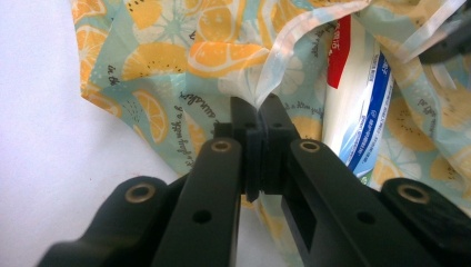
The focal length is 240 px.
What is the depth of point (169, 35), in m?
0.129
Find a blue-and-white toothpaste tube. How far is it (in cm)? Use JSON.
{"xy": [360, 81], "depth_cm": 14.2}
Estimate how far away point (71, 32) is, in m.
0.191
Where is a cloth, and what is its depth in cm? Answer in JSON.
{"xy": [176, 53], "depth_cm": 12.9}
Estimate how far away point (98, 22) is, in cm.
16.4
